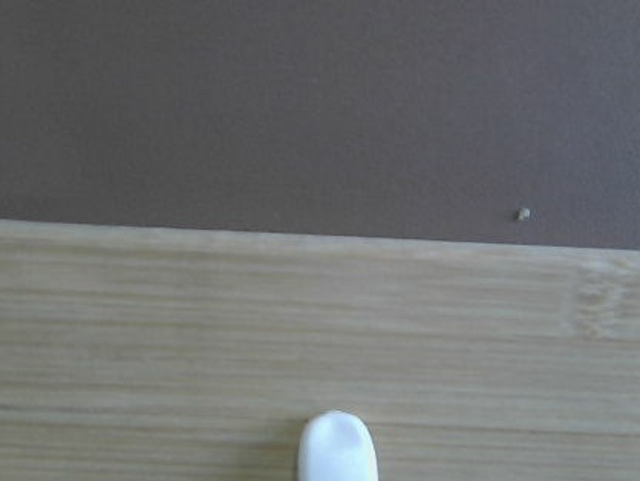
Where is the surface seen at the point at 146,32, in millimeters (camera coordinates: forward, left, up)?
(172, 41, 49)

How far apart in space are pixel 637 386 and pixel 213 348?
98 millimetres

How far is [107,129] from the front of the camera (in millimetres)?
173

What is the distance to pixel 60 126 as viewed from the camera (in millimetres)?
173

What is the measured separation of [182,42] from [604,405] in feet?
0.428

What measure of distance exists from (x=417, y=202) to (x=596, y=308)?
0.049m

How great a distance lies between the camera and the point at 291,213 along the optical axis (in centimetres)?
17.4

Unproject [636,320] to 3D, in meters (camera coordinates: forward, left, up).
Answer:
(0.159, -0.073, -0.018)

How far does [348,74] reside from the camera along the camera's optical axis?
172 millimetres

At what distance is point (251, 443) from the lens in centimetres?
16.1

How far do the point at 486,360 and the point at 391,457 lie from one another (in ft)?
0.103

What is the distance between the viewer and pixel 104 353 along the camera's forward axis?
0.160 metres

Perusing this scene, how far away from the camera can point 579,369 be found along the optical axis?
0.160 m

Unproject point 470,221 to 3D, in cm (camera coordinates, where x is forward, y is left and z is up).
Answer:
(17.4, -3.7, 0.5)

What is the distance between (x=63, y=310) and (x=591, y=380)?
121mm

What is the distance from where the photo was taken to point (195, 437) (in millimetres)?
161

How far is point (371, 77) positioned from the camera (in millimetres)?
172

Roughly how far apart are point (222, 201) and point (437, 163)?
0.174ft
